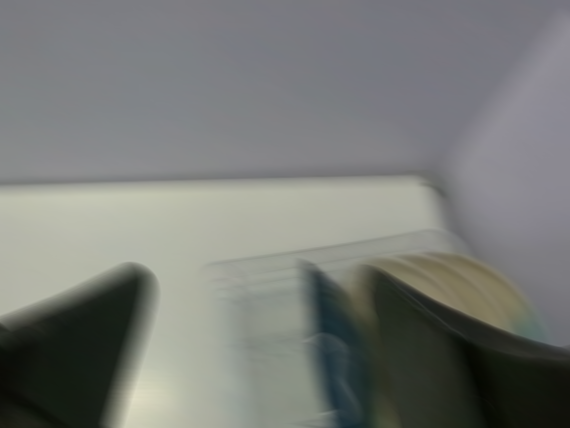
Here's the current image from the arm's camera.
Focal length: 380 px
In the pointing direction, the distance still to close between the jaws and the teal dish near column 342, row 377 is 5.8 cm.
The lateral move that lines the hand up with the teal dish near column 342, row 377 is 8.4 cm to the right.
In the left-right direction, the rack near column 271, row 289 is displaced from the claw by 0.7 cm to the right.
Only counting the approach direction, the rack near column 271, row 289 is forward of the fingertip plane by 19.6 cm.
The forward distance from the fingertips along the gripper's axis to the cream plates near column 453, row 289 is 11.4 cm.
